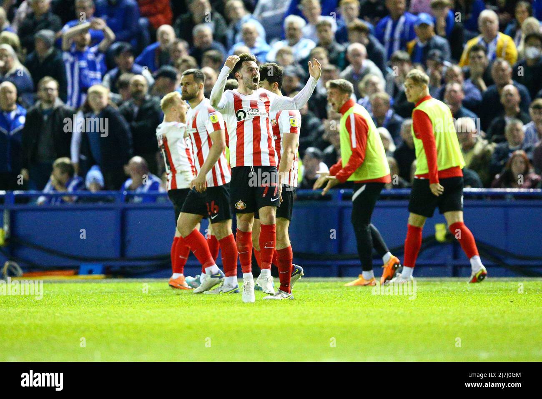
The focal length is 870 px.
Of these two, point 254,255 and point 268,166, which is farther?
point 254,255

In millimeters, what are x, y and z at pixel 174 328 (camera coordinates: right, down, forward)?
(-711, 948, 6434)

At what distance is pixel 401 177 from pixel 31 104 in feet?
24.9

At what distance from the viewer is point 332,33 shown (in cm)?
1562

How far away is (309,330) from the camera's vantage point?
623 cm

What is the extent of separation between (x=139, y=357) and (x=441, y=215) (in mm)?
8138

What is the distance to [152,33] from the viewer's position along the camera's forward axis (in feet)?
60.3

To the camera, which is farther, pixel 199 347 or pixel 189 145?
pixel 189 145

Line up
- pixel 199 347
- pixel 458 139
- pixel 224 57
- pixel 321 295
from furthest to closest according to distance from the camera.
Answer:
1. pixel 224 57
2. pixel 458 139
3. pixel 321 295
4. pixel 199 347

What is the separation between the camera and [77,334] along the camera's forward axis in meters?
6.25

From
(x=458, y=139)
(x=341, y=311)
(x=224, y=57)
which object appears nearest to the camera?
(x=341, y=311)

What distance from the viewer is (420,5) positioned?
1622cm

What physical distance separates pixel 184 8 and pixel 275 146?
967 cm

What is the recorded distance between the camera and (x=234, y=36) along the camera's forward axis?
56.1ft

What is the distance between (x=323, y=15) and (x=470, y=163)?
5.54m

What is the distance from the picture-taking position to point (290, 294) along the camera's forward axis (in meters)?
8.54

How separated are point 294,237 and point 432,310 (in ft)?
18.7

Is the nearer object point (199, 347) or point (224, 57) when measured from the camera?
point (199, 347)

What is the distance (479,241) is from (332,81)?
3.43 meters

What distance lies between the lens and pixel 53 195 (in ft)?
44.7

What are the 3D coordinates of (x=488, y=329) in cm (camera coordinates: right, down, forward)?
(156, 93, 626)

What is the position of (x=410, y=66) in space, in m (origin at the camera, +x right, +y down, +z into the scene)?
(2.31, -2.21, 14.45)

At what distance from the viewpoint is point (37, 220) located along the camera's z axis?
13.9 metres
